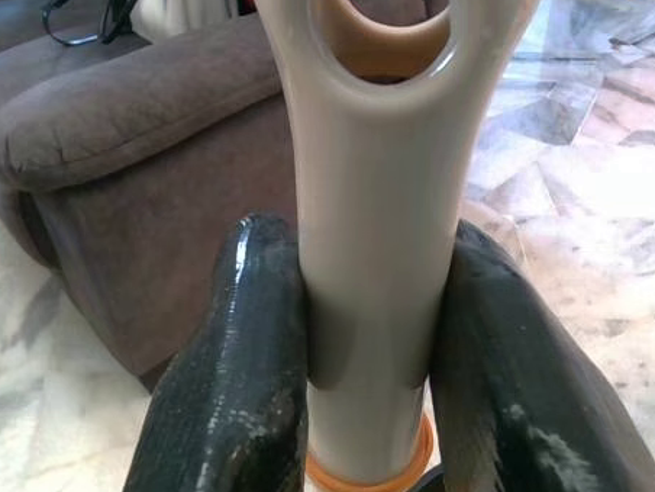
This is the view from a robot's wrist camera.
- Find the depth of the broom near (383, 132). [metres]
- 0.062 metres
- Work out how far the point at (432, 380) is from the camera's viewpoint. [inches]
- 3.5 inches
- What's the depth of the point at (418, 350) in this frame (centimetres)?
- 8.6 centimetres
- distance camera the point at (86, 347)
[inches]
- 43.9 inches
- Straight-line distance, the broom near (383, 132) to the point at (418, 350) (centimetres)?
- 3.6 centimetres
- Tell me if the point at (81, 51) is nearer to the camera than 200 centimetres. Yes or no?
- Yes
